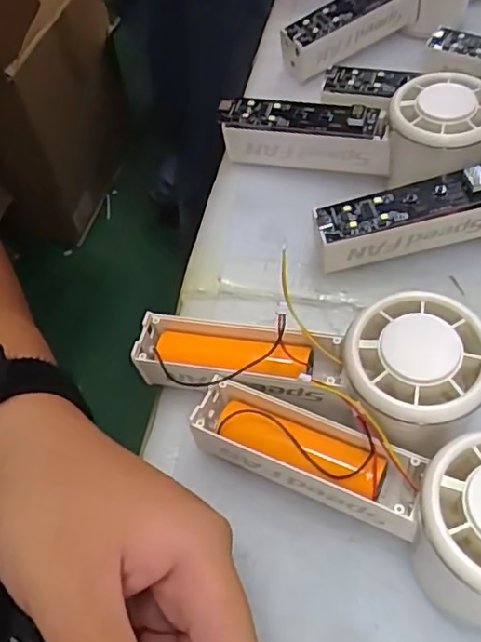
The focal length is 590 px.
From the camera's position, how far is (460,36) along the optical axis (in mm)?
381

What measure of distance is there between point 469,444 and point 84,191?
117.6 centimetres

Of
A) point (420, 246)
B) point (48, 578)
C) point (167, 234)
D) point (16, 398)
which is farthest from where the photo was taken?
point (167, 234)

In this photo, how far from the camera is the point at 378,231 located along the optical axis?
29.4cm

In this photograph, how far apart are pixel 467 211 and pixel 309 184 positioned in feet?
0.326

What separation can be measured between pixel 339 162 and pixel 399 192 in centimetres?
5.3

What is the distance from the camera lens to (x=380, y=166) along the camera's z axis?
33.6 centimetres

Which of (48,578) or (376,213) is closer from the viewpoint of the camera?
(48,578)

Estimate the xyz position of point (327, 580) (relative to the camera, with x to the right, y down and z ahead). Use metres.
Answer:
(0.035, 0.103, 0.240)

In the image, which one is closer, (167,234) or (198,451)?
(198,451)

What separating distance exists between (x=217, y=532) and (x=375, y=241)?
16.7cm

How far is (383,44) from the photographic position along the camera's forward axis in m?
0.421

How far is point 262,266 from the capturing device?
32.8cm

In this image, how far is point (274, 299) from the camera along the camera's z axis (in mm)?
313

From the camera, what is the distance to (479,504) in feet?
0.654

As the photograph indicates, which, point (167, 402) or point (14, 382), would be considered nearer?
point (14, 382)

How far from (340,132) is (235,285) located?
0.104 meters

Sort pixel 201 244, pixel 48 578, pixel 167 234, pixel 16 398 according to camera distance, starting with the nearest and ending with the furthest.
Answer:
pixel 48 578 < pixel 16 398 < pixel 201 244 < pixel 167 234

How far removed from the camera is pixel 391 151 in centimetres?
31.9

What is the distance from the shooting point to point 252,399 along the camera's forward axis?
0.858ft

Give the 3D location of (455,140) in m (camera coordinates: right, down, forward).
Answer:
(0.108, -0.091, 0.291)

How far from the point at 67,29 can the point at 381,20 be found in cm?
92.7

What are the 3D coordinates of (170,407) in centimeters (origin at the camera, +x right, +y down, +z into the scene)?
(-3.3, 4.1, 28.5)
